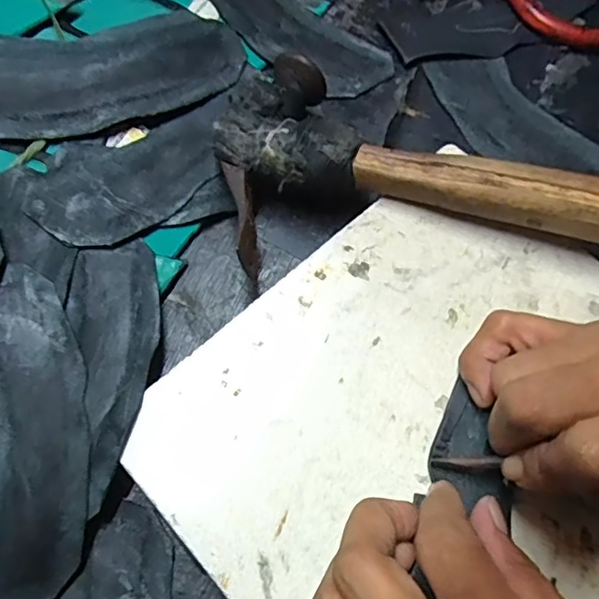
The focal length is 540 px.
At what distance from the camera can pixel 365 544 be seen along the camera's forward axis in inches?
6.79

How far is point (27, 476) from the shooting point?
215 mm

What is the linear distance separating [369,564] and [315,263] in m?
0.13

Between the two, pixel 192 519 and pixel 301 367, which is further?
pixel 301 367

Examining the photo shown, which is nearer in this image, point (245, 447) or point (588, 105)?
point (245, 447)

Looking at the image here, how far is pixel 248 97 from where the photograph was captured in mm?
271

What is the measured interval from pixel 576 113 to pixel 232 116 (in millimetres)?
193

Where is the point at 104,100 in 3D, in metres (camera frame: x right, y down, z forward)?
(-0.102, -0.104, 0.284)

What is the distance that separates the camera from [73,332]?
240 mm

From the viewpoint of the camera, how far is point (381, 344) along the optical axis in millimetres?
241

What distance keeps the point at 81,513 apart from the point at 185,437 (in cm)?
5.3

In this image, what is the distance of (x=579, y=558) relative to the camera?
0.21m

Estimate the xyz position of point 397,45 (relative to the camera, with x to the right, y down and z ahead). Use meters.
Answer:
(0.056, -0.147, 0.333)

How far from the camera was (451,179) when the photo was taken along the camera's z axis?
25.1 cm

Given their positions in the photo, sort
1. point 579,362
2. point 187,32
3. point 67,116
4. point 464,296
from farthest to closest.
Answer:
point 187,32 > point 67,116 > point 464,296 > point 579,362

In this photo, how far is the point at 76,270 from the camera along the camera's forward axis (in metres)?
0.26

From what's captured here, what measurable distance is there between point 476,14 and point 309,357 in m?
0.24

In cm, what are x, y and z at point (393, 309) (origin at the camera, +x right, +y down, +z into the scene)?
(4.2, 0.5, 24.8)

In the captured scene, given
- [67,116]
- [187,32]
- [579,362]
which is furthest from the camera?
[187,32]

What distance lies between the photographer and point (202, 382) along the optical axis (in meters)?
0.23

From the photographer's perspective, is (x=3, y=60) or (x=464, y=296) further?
(x=3, y=60)

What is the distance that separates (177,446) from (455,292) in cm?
14.1

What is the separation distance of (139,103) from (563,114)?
9.10 inches
